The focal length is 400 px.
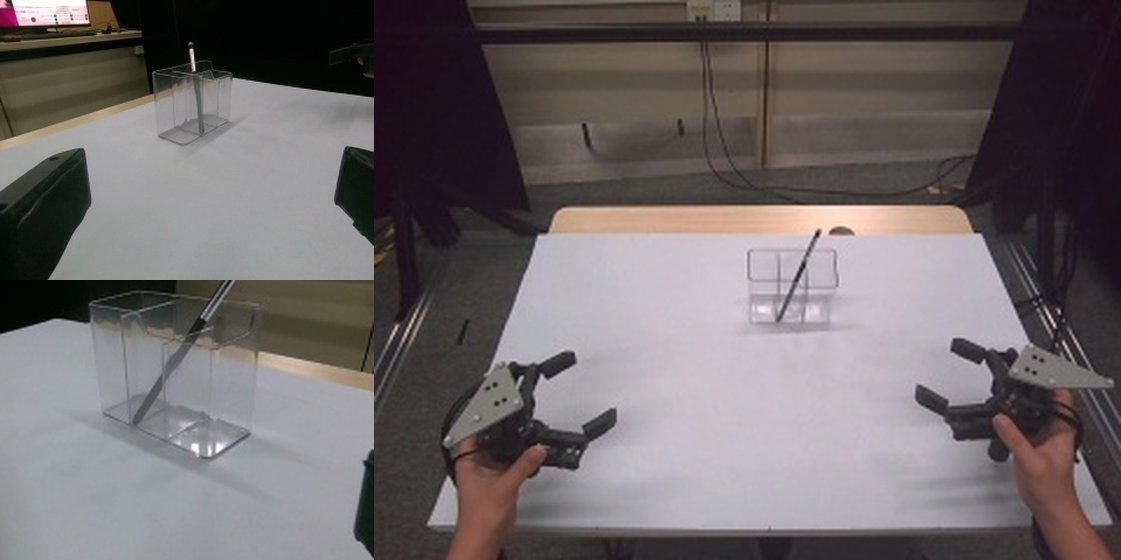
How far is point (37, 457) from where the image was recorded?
11.83 inches

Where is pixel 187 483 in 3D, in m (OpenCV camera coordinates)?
(-0.001, 0.043, 0.271)

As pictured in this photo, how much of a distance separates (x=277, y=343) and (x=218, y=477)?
1457 millimetres

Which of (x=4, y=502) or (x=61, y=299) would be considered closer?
(x=4, y=502)

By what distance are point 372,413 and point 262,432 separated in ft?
0.33

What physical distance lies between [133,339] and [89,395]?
12.8 centimetres

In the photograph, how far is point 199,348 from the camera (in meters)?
0.26

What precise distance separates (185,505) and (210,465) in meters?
0.05

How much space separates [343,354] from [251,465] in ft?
4.46

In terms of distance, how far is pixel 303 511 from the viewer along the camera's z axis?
247 mm

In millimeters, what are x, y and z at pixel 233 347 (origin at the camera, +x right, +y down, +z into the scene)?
(29, -47, 270)

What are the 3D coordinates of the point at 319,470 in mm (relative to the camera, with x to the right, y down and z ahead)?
(89, 35, 285)

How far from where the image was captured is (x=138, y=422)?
13.03 inches

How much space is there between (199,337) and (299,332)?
1364 mm

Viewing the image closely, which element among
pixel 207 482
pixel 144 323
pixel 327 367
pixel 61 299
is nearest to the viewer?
pixel 207 482

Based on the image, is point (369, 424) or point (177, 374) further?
point (369, 424)

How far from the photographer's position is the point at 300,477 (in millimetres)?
277

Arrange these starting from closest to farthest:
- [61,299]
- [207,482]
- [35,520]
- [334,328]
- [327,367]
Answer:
1. [35,520]
2. [207,482]
3. [327,367]
4. [61,299]
5. [334,328]

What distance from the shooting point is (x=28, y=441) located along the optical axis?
0.32 m

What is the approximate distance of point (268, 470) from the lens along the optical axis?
28.5 centimetres

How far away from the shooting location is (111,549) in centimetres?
21.7

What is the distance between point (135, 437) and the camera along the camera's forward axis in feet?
1.07

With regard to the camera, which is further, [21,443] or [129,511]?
[21,443]
